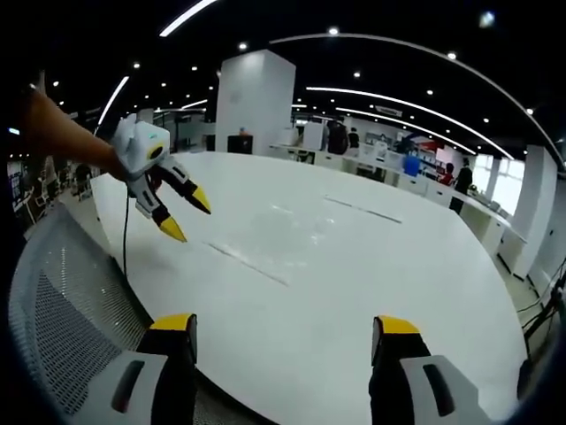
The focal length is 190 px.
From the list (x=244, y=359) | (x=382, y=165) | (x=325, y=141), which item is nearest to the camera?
(x=244, y=359)

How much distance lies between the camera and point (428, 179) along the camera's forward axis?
5.620 feet

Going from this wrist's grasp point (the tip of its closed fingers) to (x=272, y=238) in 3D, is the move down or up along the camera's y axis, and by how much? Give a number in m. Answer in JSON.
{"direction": "up", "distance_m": 0.030}

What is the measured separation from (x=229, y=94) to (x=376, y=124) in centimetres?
424.5

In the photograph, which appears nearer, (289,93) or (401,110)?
(289,93)

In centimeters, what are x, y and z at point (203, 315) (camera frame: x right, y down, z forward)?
(-9.9, 11.1, 20.0)

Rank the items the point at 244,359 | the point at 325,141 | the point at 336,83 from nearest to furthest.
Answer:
1. the point at 244,359
2. the point at 325,141
3. the point at 336,83

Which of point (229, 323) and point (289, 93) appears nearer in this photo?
point (229, 323)

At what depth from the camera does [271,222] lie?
1.436 ft

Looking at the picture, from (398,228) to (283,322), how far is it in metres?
0.454

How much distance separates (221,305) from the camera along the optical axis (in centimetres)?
21.9

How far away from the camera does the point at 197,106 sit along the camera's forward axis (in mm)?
4057

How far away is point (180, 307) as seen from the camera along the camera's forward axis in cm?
20.2

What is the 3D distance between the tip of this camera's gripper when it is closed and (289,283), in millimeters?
145

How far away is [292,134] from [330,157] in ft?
2.312

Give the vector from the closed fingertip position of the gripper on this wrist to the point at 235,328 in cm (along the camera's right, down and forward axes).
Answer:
(-6.7, 6.5, 6.4)

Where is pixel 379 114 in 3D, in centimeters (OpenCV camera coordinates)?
(277.7, -320.8, 416.5)

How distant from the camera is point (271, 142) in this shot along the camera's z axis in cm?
270.5

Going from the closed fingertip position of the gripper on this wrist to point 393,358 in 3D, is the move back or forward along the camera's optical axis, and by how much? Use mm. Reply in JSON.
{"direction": "back", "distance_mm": 69}

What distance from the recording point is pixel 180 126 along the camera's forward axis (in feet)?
13.883

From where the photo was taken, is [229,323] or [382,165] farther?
[382,165]

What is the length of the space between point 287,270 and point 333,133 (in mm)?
2408

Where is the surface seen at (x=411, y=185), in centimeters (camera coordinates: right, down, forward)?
(154.9, -49.2, 184.0)

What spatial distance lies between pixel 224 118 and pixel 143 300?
2934 millimetres

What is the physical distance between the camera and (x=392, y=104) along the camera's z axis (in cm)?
373.9

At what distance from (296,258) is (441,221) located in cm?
73.4

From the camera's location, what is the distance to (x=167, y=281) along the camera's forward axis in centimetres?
23.7
